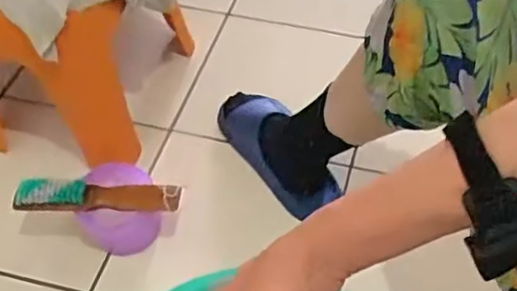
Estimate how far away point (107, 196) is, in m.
0.77
